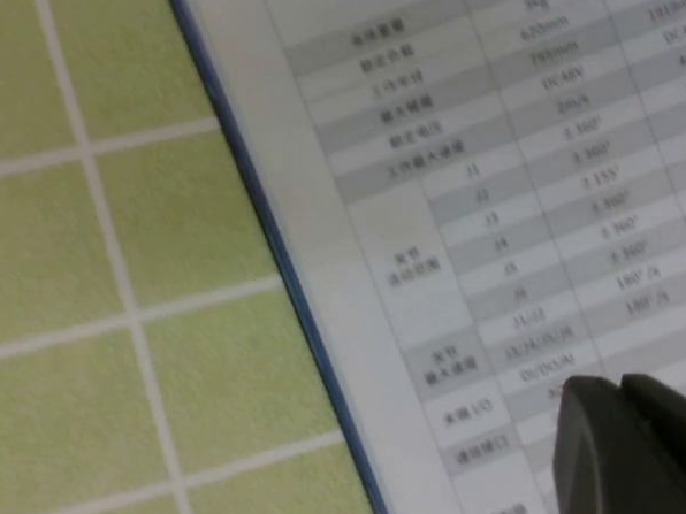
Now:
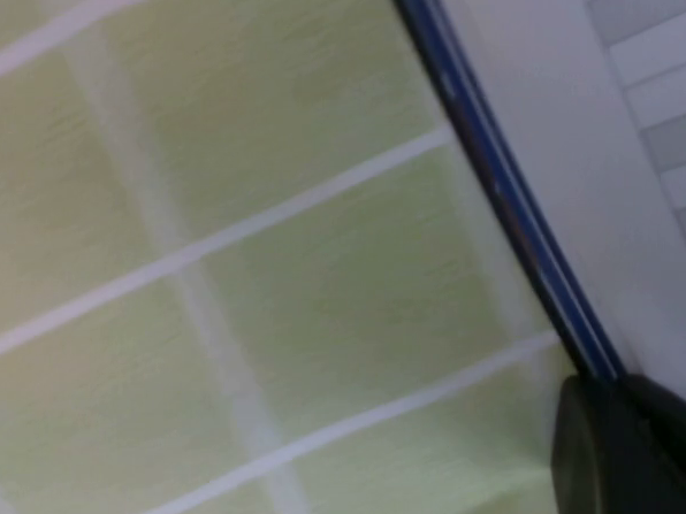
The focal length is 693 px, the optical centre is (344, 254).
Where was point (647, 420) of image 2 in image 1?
on the gripper
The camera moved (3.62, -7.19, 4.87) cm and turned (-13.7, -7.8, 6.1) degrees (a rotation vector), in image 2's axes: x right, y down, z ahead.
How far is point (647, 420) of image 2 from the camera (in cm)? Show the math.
In image 1: it moves with the camera, so can't triangulate
Estimated depth ≈ 9.5 cm
